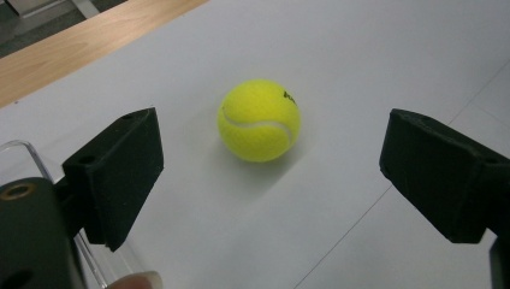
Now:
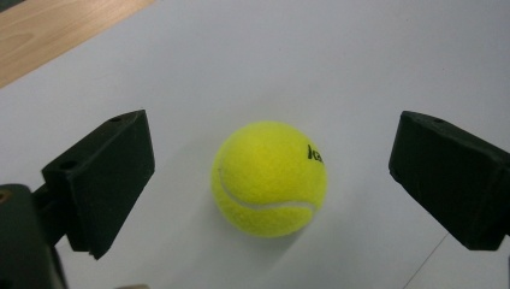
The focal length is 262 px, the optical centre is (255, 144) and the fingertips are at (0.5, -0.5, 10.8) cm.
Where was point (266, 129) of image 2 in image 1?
[255, 80]
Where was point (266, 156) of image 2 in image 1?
[255, 92]
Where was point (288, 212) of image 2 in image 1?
[269, 130]
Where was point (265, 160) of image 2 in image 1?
[253, 95]
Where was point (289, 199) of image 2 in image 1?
[270, 119]
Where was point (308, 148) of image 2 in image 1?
[284, 92]
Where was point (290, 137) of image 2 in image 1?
[272, 84]
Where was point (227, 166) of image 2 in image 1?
[229, 102]
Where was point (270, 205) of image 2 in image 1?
[257, 123]
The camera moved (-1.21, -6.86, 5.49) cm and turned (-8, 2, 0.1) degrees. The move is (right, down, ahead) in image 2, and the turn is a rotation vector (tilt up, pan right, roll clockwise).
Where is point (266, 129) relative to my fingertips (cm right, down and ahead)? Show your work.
Same point in image 1: (255, 80)
Lens distortion: small
Without the rotation = (255, 80) rotated by (8, -2, -0.1) degrees = (245, 40)
Shift in y = 40 - 129 = -89 px
Pixels from centre = 40 - 144 = -104 px
Depth = (focal length * move down - pixels from centre * move ahead) / shift = (262 * (-6.86) - (-104) * 5.49) / (-89) = (-1797.32 - (-570.96)) / (-89) = -1226.36 / (-89) = 13.8 cm
Right of the camera = (x - centre x) * depth / focal length = (266 - 255) * 13.8 / 262 = 0.6 cm
Down from the camera = (y - centre y) * depth / focal length = (129 - 144) * 13.8 / 262 = -0.8 cm
Offset = (right, down, depth) - fingertips = (0.6, -0.8, 13.8) - (0.5, -0.5, 10.8) = (0.1, -0.3, 3.0) cm
Between the fingers? no
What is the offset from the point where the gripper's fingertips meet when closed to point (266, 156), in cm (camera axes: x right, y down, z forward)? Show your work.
Same point in image 1: (255, 92)
Lens distortion: small
Without the rotation = (255, 92) rotated by (8, -2, -0.1) degrees = (246, 53)
Shift in y = 53 - 156 = -103 px
Pixels from centre = 53 - 144 = -91 px
Depth = (focal length * move down - pixels from centre * move ahead) / shift = (262 * (-6.86) - (-91) * 5.49) / (-103) = (-1797.32 - (-499.59)) / (-103) = -1297.73 / (-103) = 12.6 cm
Right of the camera = (x - centre x) * depth / focal length = (266 - 255) * 12.6 / 262 = 0.5 cm
Down from the camera = (y - centre y) * depth / focal length = (156 - 144) * 12.6 / 262 = 0.6 cm
Offset = (right, down, depth) - fingertips = (0.5, 0.6, 12.6) - (0.5, -0.5, 10.8) = (0.0, 1.1, 1.8) cm
Between the fingers? maybe
